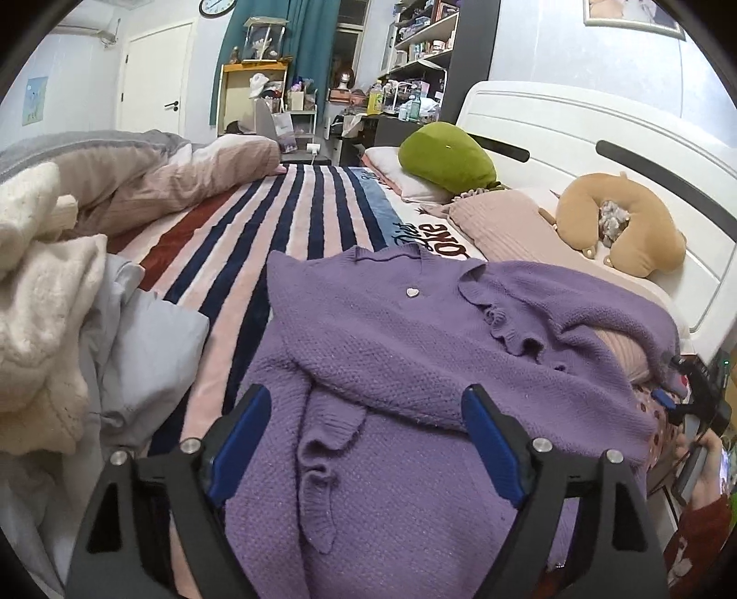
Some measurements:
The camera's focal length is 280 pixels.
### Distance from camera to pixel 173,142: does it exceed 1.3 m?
No

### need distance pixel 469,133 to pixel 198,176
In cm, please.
Straight line: 125.8 cm.

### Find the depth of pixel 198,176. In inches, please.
23.3 in.

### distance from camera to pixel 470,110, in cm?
About 113.1 cm.

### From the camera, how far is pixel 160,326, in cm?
Estimated at 23.4 cm.

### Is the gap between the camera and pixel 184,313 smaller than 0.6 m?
Yes

